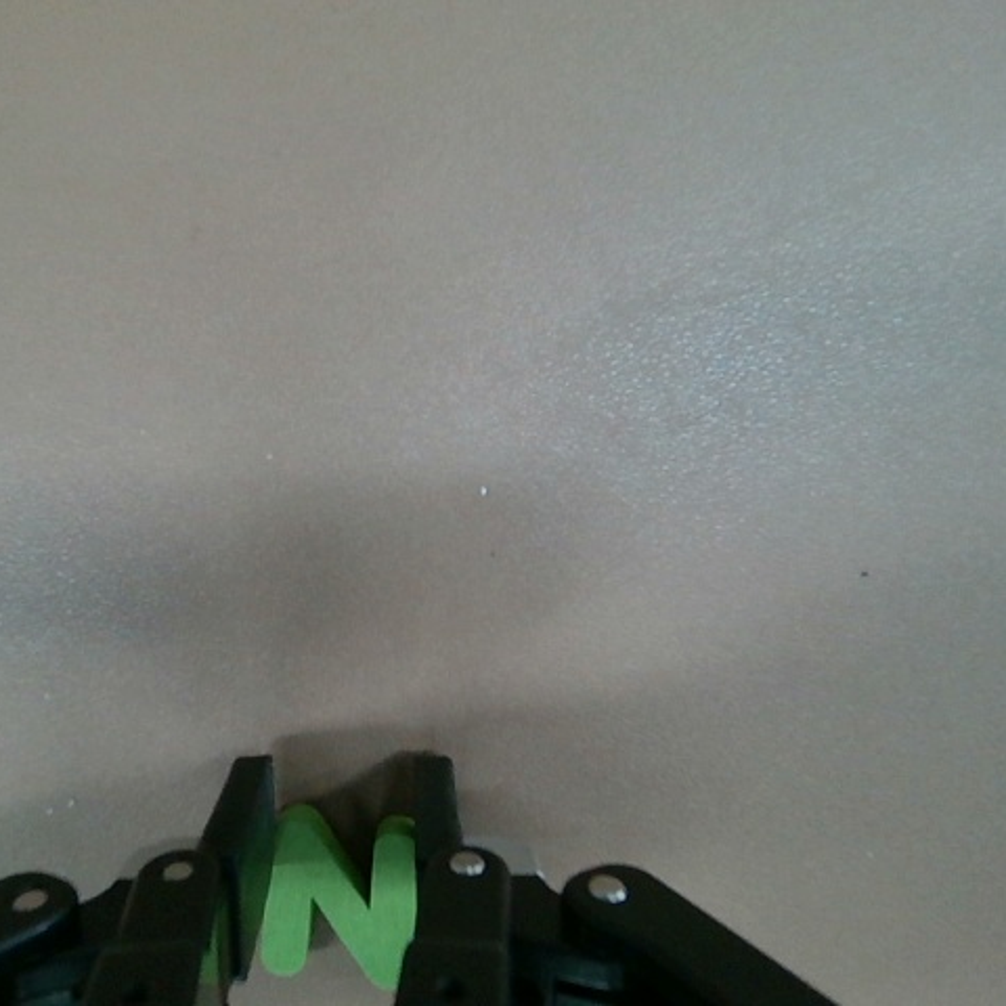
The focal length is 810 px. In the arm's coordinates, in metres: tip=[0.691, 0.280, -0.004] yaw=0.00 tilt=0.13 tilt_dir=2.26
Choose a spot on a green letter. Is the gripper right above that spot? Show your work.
Green letter: at (313, 870)
Where the gripper would land: (341, 801)
Offset right in the image ≈ -0.004 m
Offset up in the image ≈ -0.009 m
Image right, in the arm's axes = (cos(yaw), sin(yaw)) = (cos(0.00), sin(0.00)) = (1.000, 0.000)
Image up, in the arm's axes = (-sin(yaw), cos(yaw)) = (0.000, 1.000)
Move = offset right * image right + offset up * image up = -0.004 * (1.000, 0.000) + (-0.009) * (0.000, 1.000) = (-0.004, -0.009) m
Target = tip + move = (0.691, 0.280) + (-0.004, -0.009) = (0.687, 0.271) m
Length of the move = sqrt((-0.004)^2 + (-0.009)^2) = 0.010 m
Lined up (within 0.02 m)? 0.010 < 0.02, so yes
